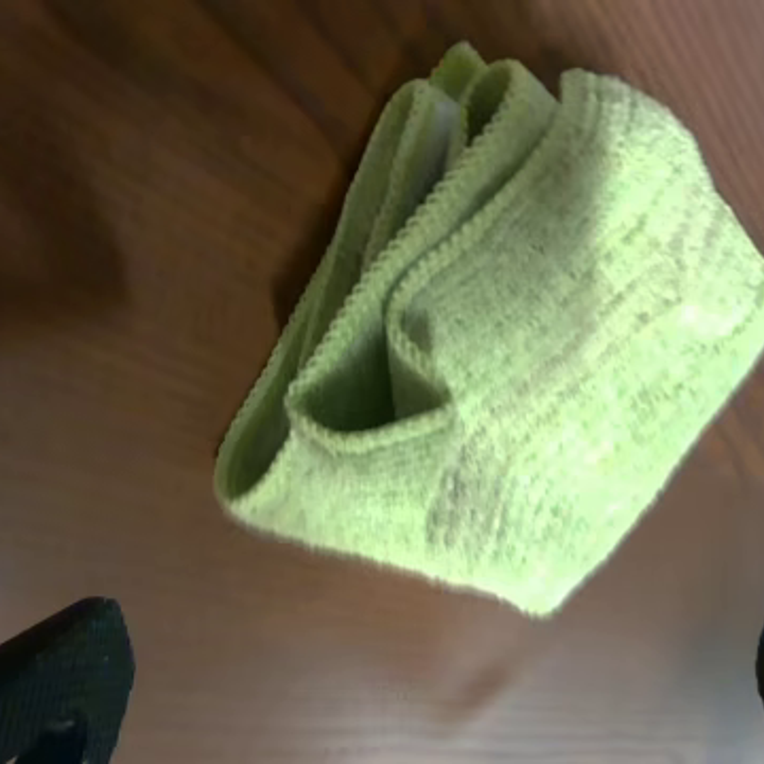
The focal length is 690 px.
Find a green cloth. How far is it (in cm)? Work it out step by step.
Pixel: (527, 336)
Opposite edges: (409, 569), (639, 94)
Size in the image = sqrt((639 - 409)^2 + (569 - 94)^2) = 528 px
True size: about 12.3 cm
Distance from the camera = focal length * true size / size in the image = 690 * 12.3 / 528 = 16.1 cm
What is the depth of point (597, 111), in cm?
14.8
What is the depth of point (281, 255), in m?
0.16
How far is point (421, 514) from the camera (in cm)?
15.0
